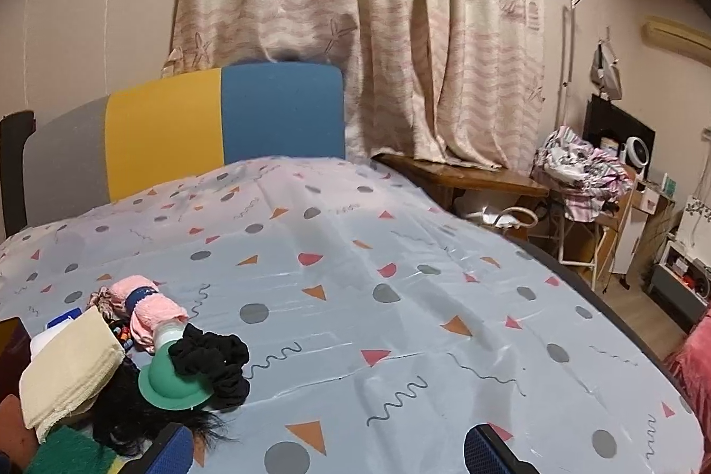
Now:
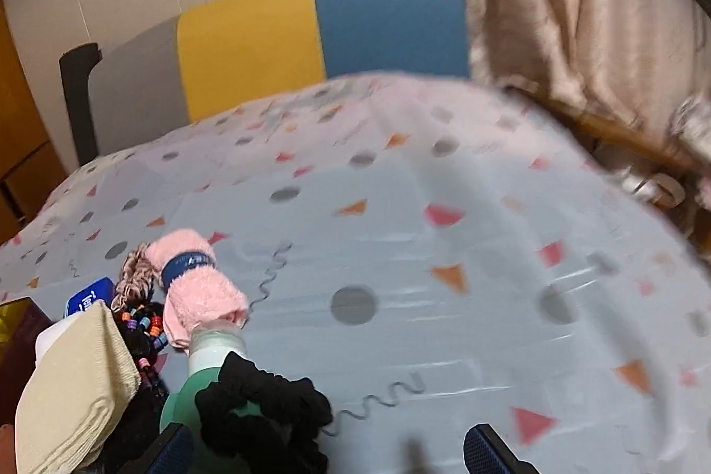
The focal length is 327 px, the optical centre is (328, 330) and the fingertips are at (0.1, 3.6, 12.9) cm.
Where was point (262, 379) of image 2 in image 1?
[208, 336]
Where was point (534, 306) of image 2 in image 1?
[372, 298]
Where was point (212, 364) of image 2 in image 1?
[173, 338]
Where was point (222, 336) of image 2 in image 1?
[176, 326]
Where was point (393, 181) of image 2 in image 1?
[276, 240]
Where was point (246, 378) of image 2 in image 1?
[199, 336]
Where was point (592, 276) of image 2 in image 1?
[421, 276]
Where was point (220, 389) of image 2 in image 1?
[183, 342]
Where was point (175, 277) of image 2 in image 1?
[138, 300]
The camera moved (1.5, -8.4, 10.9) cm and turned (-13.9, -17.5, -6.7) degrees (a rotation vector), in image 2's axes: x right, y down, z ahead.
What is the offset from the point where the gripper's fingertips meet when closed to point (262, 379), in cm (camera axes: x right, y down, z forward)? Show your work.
Match in image 1: (208, 336)
Lens distortion: small
With the camera's turn undone = (208, 336) rotated by (13.9, 17.5, 6.7) degrees = (316, 249)
Shift in y = 249 − 379 = -130 px
Pixels from centre = 249 − 330 = -81 px
Depth = (focal length × move down − pixels from centre × move ahead) / shift = (327 × (-8.4) − (-81) × 10.9) / (-130) = (-2746.8 − (-882.9)) / (-130) = -1863.9 / (-130) = 14.3 cm
Right of the camera = (x − centre x) × depth / focal length = (262 − 328) × 14.3 / 327 = -2.9 cm
Down from the camera = (y − centre y) × depth / focal length = (379 − 330) × 14.3 / 327 = 2.1 cm
From the fingertips = (right, down, depth) − fingertips = (-2.9, 2.1, 14.3) − (0.1, 3.6, 12.9) = (-3.0, -1.5, 1.4) cm
Would the fingertips close on that exact spot? no
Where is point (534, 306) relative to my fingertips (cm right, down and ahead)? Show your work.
Match in image 1: (372, 298)
Lens distortion: noticeable, but triangulation still works here
With the camera's turn undone = (372, 298) rotated by (13.9, 17.5, 6.7) degrees = (497, 219)
Shift in y = 219 − 306 = -87 px
Pixels from centre = 219 − 330 = -111 px
Depth = (focal length × move down − pixels from centre × move ahead) / shift = (327 × (-8.4) − (-111) × 10.9) / (-87) = (-2746.8 − (-1209.9)) / (-87) = -1536.9 / (-87) = 17.7 cm
Right of the camera ≈ 13.1 cm
Down from the camera ≈ -1.5 cm
From the fingertips = (right, down, depth) − fingertips = (13.1, -1.5, 17.7) − (0.1, 3.6, 12.9) = (13.0, -5.1, 4.8) cm
Would the fingertips close on that exact spot? no
